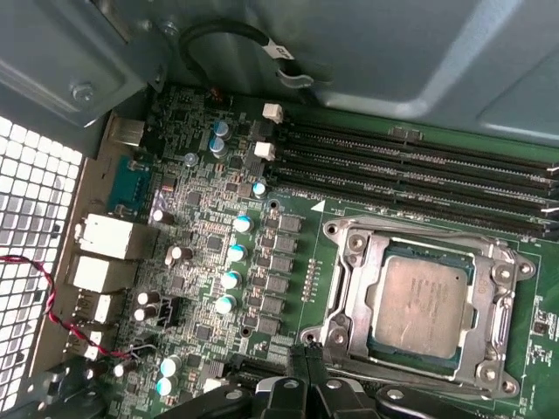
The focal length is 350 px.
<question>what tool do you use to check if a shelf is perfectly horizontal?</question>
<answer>a spirit level</answer>
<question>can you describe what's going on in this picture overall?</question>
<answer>it's a view into an open computer case with a green circuit board inside. there's a square chip in a metal frame, some long dark slots and lots of small components, with a metal grille off to the left. a dark gripper pokes in from the bottom edge.</answer>
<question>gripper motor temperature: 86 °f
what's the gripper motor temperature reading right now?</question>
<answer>the gripper motor is at 86 °f.</answer>
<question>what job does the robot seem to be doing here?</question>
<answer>working on a computer's motherboard</answer>
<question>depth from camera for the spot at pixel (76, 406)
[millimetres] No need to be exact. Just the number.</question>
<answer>169</answer>
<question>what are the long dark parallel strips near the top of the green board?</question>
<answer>those are memory slots.</answer>
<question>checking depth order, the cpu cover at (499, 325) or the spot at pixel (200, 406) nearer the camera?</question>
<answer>spot at pixel (200, 406)</answer>
